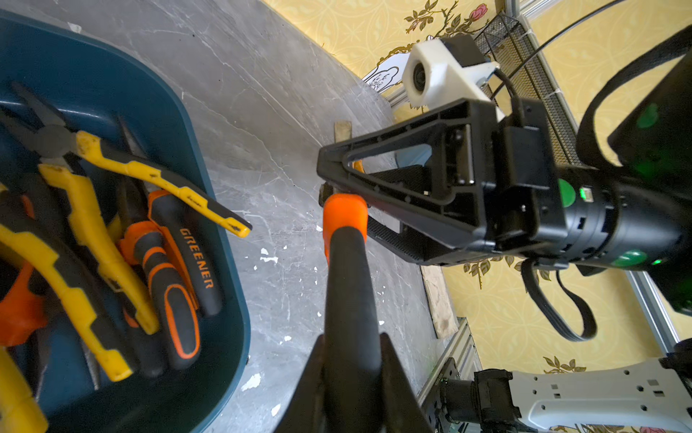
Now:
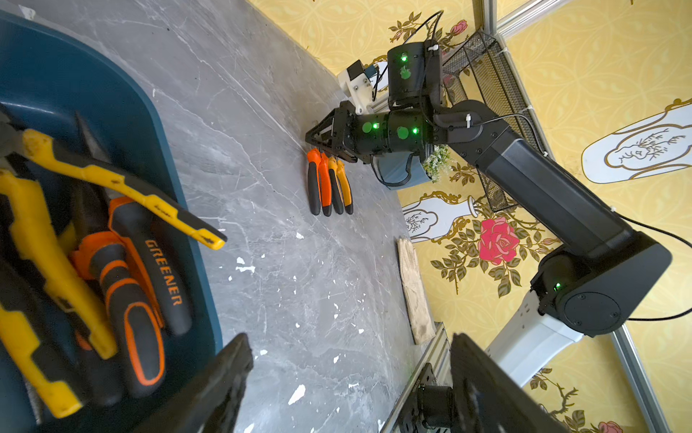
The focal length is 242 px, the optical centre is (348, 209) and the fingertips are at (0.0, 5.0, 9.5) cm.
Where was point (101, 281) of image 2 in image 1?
[143, 265]
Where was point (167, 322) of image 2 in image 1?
[200, 304]
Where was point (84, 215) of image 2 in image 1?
[127, 208]
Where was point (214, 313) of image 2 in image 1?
[242, 298]
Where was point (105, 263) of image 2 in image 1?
[146, 249]
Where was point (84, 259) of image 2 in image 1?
[128, 246]
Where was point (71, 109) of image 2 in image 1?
[113, 114]
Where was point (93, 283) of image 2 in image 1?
[137, 267]
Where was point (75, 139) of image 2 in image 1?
[118, 140]
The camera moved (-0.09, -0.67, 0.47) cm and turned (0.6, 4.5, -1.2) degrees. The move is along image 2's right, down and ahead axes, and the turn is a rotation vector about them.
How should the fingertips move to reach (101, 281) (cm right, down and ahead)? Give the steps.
Match in image 1: (143, 265)
Lens distortion: small
Without the rotation = (143, 265) rotated by (-0.6, -4.5, 1.2) degrees = (106, 267)
Disparity in y = 267 - 281 = -14 px
Pixels from centre = 267 - 209 = 58 px
Depth = (focal length * move down - pixels from centre * move ahead) / disparity = (242 * (-0.67) - 58 * 0.47) / (-14) = (-162.14 - 27.26) / (-14) = -189.4 / (-14) = 13.5 cm
Right of the camera ≈ -13.8 cm
Down from the camera ≈ 3.8 cm
Offset = (right, down, depth) - fingertips = (-13.8, 3.8, 13.5) - (0.0, 5.0, 9.5) = (-13.8, -1.2, 4.0) cm
Is that point where the fingertips would close? no
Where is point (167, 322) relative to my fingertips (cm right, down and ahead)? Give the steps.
Match in image 1: (200, 304)
Lens distortion: small
Without the rotation = (200, 304) rotated by (-0.6, -4.5, 1.2) degrees = (170, 309)
Disparity in y = 309 - 322 = -13 px
Pixels from centre = 309 - 209 = 100 px
Depth = (focal length * move down - pixels from centre * move ahead) / disparity = (242 * (-0.67) - 100 * 0.47) / (-13) = (-162.14 - 47) / (-13) = -209.14 / (-13) = 16.1 cm
Right of the camera ≈ -12.1 cm
Down from the camera ≈ 7.1 cm
Offset = (right, down, depth) - fingertips = (-12.1, 7.1, 16.1) - (0.0, 5.0, 9.5) = (-12.1, 2.1, 6.6) cm
Is that point where the fingertips would close? no
